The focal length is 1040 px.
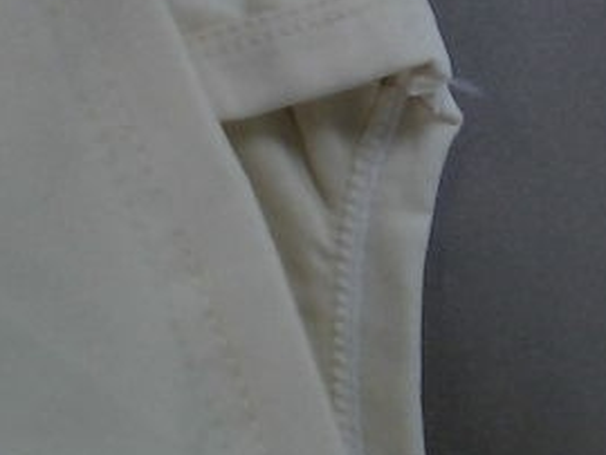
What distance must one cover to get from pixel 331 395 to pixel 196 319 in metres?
0.030

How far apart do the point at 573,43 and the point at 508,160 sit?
0.027 metres

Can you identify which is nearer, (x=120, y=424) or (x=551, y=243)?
(x=120, y=424)

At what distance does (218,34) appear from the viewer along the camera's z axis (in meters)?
0.186

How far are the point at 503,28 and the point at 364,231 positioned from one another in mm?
49

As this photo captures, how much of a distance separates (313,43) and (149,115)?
0.107 feet

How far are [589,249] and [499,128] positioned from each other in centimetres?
2.8

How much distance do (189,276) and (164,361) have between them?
0.014 meters

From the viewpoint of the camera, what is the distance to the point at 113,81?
174mm

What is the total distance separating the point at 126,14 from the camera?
17.5 centimetres

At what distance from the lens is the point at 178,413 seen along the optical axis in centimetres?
16.5

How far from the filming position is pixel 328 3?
18.6cm

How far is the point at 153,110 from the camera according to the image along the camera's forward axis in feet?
0.565

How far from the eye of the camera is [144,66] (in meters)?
0.173

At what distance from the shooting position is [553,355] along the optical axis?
0.625ft

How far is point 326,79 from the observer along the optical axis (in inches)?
7.19

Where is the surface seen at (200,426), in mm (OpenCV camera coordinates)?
(-16, 32, 165)

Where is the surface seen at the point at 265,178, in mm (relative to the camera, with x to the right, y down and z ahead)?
(-7, -9, 189)

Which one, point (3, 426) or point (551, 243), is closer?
point (3, 426)

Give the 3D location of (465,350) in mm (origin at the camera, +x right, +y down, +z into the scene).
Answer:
(30, 23, 189)
